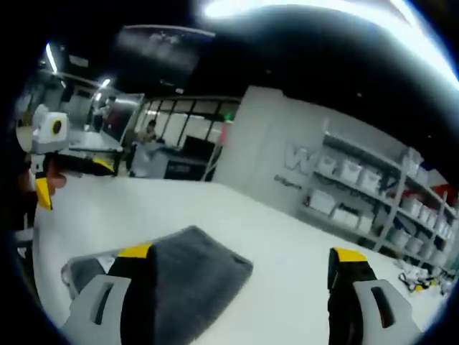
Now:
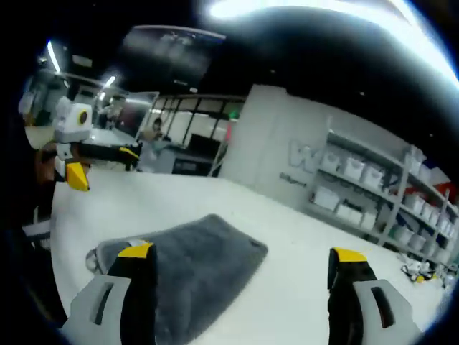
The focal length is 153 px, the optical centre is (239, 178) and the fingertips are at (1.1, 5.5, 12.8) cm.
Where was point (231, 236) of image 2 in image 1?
[212, 250]
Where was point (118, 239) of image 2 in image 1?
[88, 255]
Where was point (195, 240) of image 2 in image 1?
[174, 254]
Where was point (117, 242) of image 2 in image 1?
[86, 259]
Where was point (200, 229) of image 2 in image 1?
[179, 242]
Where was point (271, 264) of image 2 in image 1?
[257, 281]
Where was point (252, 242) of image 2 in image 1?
[236, 258]
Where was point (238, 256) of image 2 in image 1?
[220, 272]
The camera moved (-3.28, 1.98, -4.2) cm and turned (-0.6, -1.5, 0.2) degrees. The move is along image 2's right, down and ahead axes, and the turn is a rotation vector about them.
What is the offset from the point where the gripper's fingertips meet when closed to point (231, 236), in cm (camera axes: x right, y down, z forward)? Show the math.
Match in image 1: (212, 250)
Lens distortion: too large to triangulate
Estimated depth ≈ 35.6 cm
Right of the camera ≈ -2.1 cm
Down from the camera ≈ 14.1 cm
From the fingertips = (right, down, depth) - fingertips = (-2.1, 14.1, 35.6) - (1.1, 5.5, 12.8) = (-3.2, 8.6, 22.8) cm
Is that point where the fingertips would close? no
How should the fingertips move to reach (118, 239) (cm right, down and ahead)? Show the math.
Match in image 1: (88, 255)
Lens distortion: too large to triangulate
Estimated depth ≈ 16.7 cm
Right of the camera ≈ -19.0 cm
Down from the camera ≈ 9.5 cm
From the fingertips = (right, down, depth) - fingertips = (-19.0, 9.5, 16.7) - (1.1, 5.5, 12.8) = (-20.1, 4.0, 3.9) cm
Is that point where the fingertips would close? no
